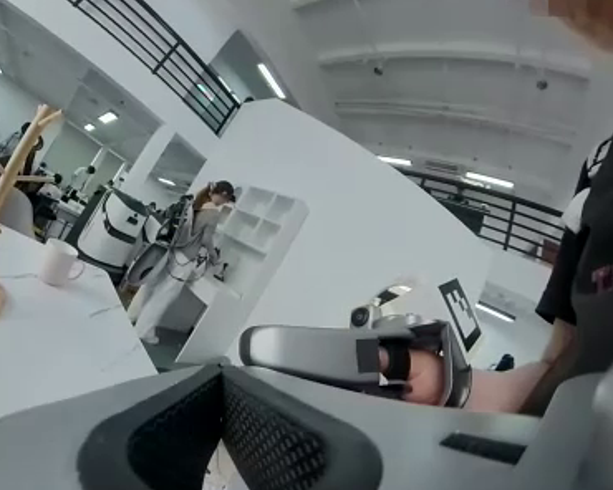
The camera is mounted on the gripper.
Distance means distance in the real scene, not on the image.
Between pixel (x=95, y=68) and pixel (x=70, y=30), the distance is 24.3 in.
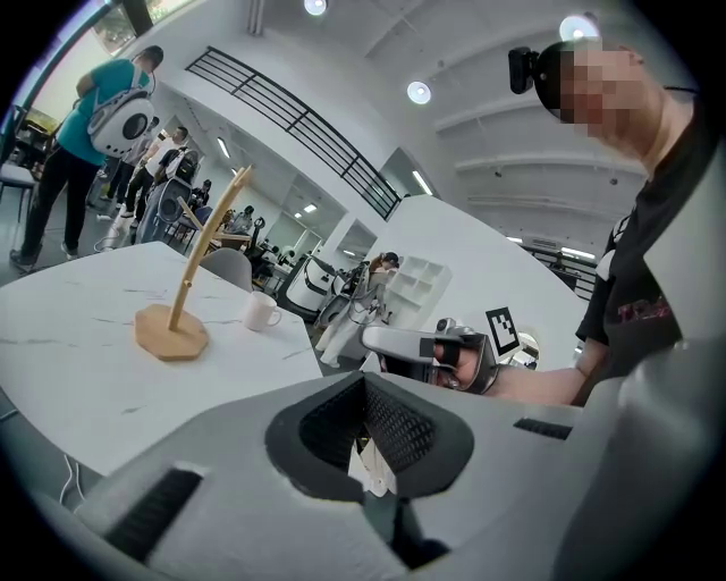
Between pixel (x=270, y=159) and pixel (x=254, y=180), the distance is 56.1 in.
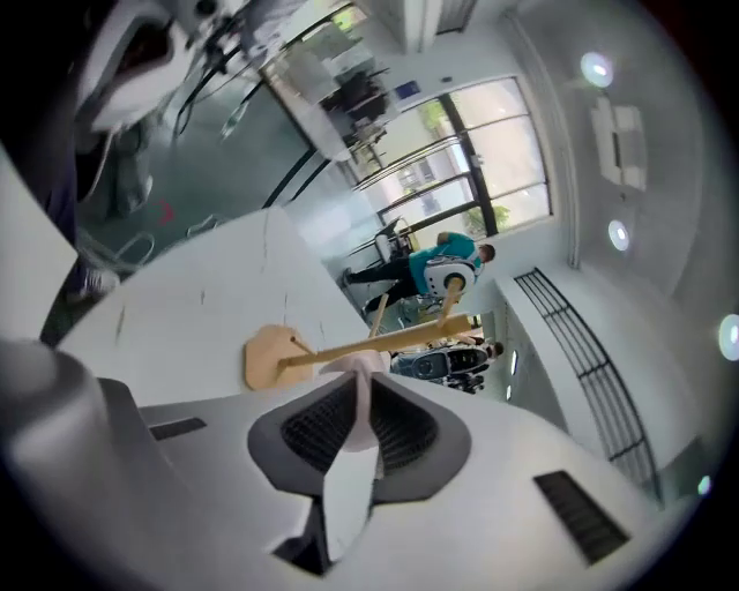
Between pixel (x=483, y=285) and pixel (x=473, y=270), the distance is 139.4 in.
